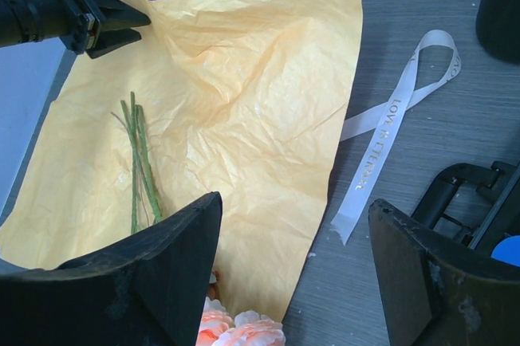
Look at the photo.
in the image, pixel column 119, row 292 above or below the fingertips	below
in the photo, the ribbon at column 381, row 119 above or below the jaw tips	above
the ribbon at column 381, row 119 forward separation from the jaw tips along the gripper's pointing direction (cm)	21.8
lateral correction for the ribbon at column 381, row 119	right
